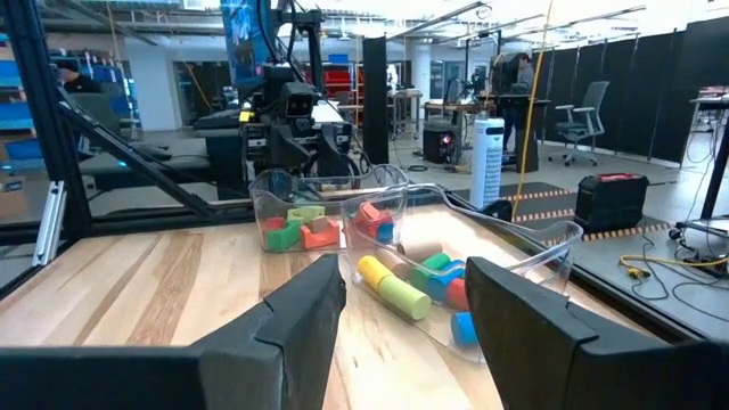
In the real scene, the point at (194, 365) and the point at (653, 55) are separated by 6.011 m, point to point.
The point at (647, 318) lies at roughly 0.394 m from the camera.
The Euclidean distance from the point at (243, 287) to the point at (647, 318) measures 0.470 m.
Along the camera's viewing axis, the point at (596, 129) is 4.950 m out.
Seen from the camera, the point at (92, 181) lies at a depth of 1.034 m.
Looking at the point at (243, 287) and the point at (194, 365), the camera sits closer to the point at (194, 365).
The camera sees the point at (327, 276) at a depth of 0.089 m.
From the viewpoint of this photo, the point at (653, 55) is 4.544 m away.
